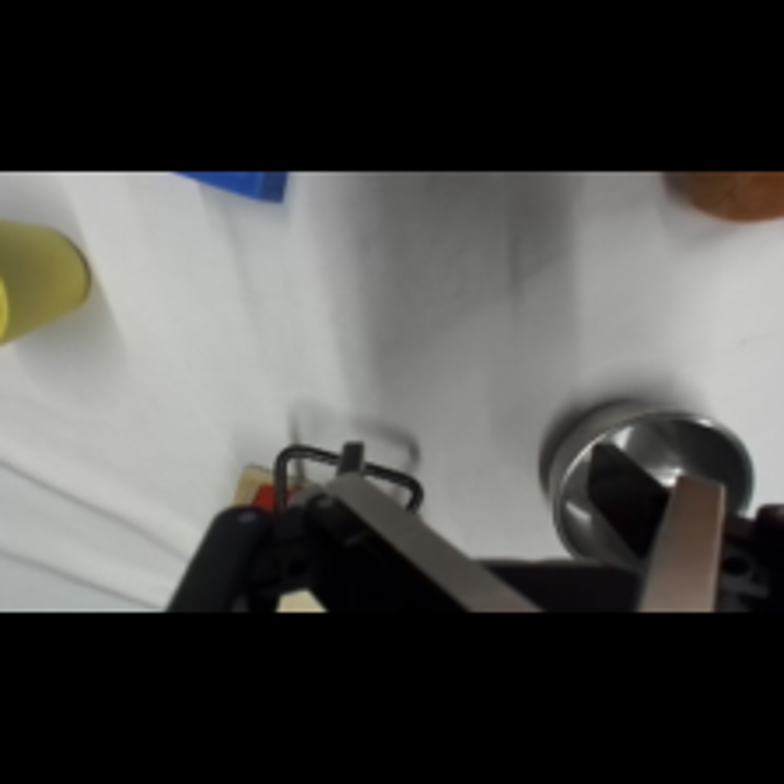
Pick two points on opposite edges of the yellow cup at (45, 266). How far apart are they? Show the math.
True size ≈ 5.8 cm
Edges: (45, 229), (45, 323)
Apparent size = 323 - 229 = 94 px
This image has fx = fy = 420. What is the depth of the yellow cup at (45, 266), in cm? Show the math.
Depth = focal length · true size / apparent size = 420 · 5.8 / 94 = 25.9 cm
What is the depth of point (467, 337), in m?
0.302
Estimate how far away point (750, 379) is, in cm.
31.1
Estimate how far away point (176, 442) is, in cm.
33.0
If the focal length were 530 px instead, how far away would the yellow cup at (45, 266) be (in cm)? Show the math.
Depth = focal length · true size / apparent size = 530 · 5.8 / 94 = 32.7 cm
